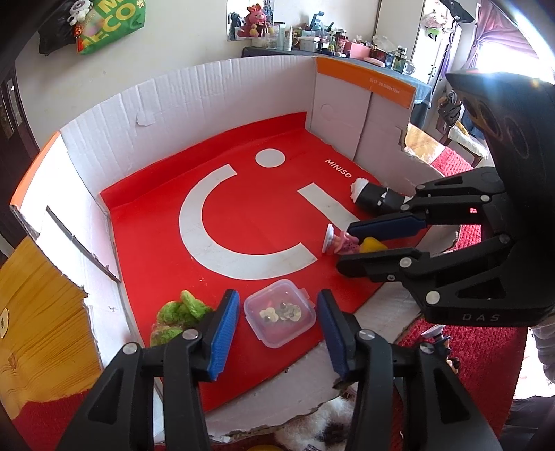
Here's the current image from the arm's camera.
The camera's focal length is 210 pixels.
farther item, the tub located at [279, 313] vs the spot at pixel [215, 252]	the spot at pixel [215, 252]
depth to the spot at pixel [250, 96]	7.3 inches
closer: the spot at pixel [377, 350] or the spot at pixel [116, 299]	the spot at pixel [377, 350]
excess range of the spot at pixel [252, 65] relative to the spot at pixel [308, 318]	1.8 inches
